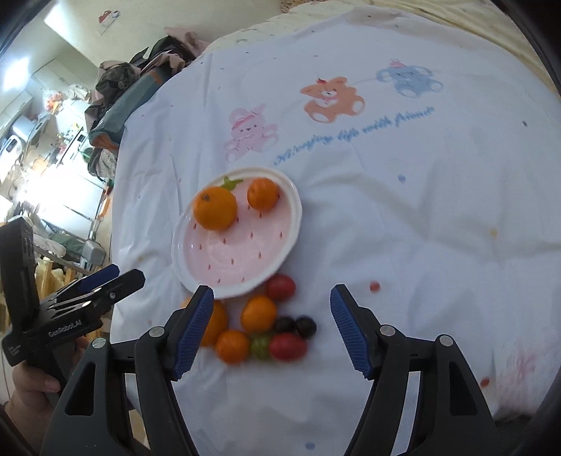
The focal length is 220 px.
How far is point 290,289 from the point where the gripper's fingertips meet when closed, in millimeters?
97

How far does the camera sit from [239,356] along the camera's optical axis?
0.662 feet

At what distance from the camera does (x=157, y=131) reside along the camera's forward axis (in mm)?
488

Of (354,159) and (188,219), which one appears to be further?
(188,219)

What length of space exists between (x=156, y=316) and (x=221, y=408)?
169mm

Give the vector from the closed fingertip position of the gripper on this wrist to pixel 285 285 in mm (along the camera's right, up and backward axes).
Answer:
(13, -18, -94)

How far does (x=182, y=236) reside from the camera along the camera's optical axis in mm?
314

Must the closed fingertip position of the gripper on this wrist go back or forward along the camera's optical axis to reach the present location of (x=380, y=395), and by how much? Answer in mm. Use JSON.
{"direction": "back", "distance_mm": 86}

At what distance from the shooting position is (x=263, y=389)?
0.612ft

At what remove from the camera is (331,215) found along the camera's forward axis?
24.2cm

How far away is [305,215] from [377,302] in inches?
5.14

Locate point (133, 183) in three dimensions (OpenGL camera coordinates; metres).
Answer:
(-0.348, 0.124, -0.454)

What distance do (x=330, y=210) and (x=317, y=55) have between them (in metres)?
0.436

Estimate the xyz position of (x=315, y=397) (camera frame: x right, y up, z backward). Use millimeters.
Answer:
(42, -159, -162)

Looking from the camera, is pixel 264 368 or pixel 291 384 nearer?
pixel 291 384

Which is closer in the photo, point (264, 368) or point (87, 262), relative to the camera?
point (264, 368)

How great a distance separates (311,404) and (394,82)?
480 mm

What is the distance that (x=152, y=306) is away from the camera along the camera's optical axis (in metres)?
0.289

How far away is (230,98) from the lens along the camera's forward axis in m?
0.445

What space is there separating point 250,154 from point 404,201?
0.841 ft

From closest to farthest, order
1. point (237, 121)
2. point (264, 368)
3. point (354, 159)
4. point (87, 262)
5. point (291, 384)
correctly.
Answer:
point (291, 384) → point (264, 368) → point (354, 159) → point (237, 121) → point (87, 262)

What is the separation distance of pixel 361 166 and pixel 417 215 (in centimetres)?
9.6

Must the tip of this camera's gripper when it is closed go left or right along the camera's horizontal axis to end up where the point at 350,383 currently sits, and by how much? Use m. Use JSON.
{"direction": "right", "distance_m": 0.071}

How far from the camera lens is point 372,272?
19.6 cm

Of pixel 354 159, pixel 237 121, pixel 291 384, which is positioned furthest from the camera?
pixel 237 121

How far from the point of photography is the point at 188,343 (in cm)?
7.6

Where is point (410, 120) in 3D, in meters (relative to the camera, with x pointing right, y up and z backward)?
(0.199, 0.163, -0.234)
